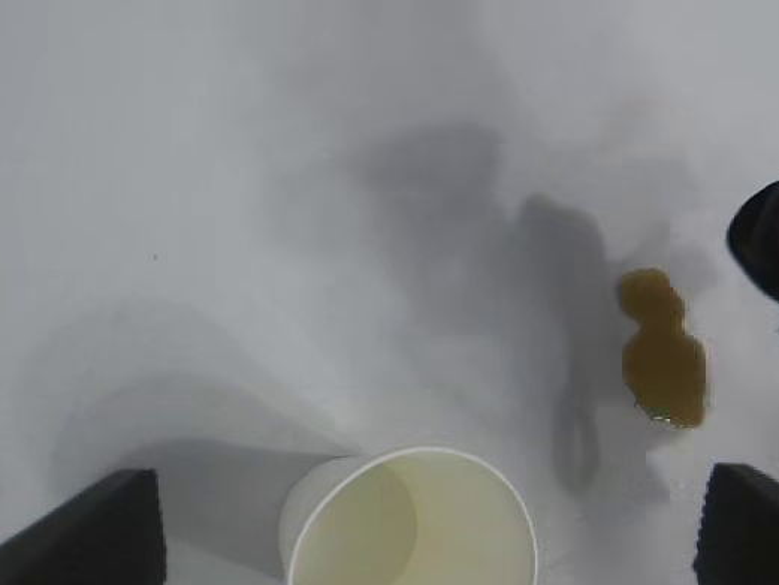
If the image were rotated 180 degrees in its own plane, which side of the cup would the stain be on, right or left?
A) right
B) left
B)
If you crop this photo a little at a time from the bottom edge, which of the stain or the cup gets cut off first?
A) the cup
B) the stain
A)
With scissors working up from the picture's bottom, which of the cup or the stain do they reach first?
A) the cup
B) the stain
A)
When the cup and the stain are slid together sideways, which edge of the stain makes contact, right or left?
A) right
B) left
B)
